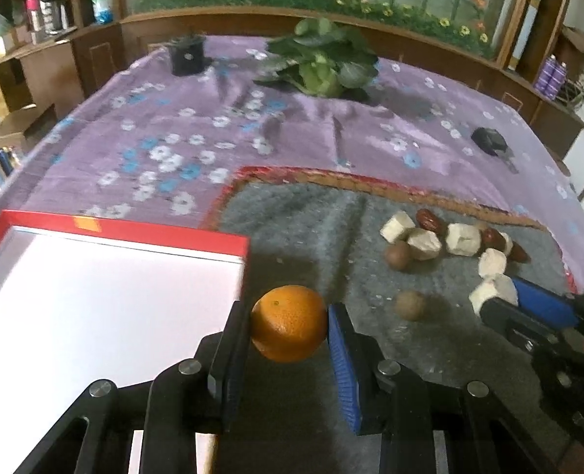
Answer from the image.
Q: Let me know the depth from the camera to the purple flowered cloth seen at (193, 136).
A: Its depth is about 31.6cm.
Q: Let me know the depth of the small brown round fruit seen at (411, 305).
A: Its depth is about 19.0cm.
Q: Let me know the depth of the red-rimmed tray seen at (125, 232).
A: Its depth is about 19.9cm.
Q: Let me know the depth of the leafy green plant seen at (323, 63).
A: Its depth is about 35.6cm.
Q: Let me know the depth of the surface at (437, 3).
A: Its depth is about 92.3cm.
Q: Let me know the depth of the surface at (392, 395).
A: Its depth is about 6.7cm.
